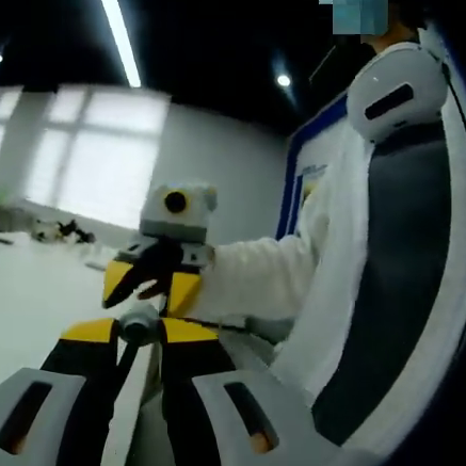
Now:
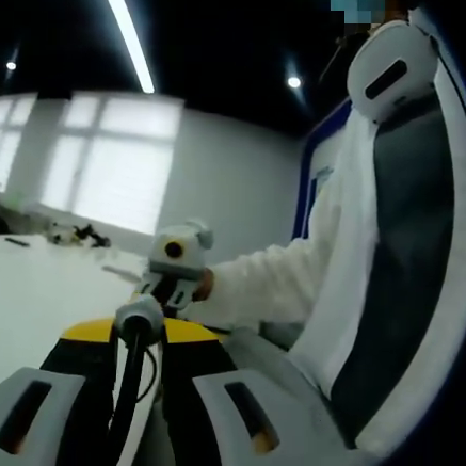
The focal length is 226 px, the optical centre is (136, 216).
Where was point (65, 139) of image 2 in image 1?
[50, 133]
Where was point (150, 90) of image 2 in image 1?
[137, 84]
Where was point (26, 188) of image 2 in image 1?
[10, 183]
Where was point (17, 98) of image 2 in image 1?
[2, 91]
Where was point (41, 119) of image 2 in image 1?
[25, 113]
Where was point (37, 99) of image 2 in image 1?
[23, 92]
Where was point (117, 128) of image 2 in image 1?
[103, 122]
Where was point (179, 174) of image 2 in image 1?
[164, 169]
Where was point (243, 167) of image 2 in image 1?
[229, 164]
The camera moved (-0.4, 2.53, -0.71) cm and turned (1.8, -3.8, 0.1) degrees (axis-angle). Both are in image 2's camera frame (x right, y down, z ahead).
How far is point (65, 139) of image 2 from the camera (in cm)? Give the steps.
In image 1: (50, 133)
Lens distortion: too large to triangulate
Depth by eye: about 281.7 cm
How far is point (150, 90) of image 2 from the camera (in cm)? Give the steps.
In image 1: (137, 84)
Lens distortion: too large to triangulate
Depth by eye: about 231.5 cm
